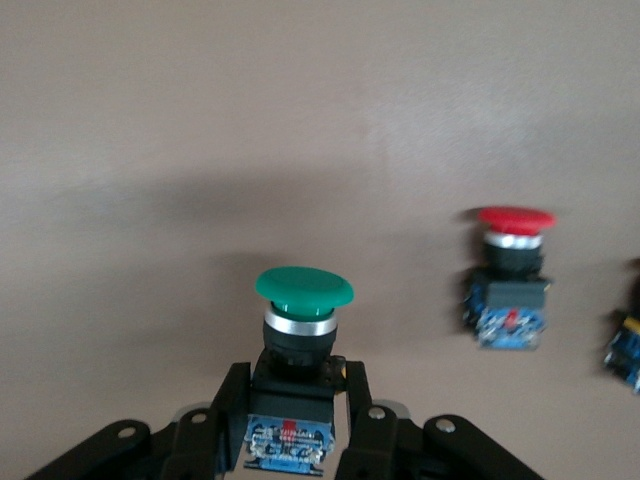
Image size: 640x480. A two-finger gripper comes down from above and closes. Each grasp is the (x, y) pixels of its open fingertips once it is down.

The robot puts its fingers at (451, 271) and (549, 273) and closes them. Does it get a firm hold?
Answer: Yes

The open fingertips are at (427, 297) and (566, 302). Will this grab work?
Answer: Yes

